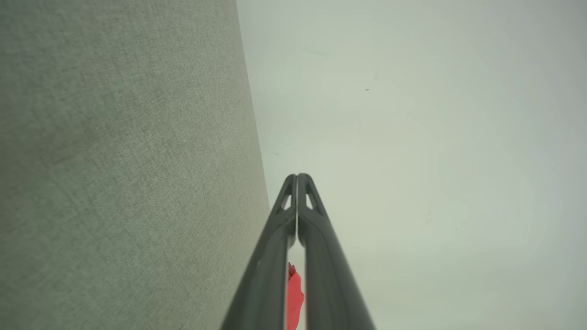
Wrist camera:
- Checking: how far is the point at (103,24) from my camera right now? Measure in centimetres. Return JSON.
- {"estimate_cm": 13.2}
- Work out how far the point at (103,24) is from the point at (442,57). Measure in centimetres. Return JSON.
- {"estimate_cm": 52.5}
- Say the depth of the point at (502,199). Measure in centimetres. Return JSON.
- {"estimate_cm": 55.4}
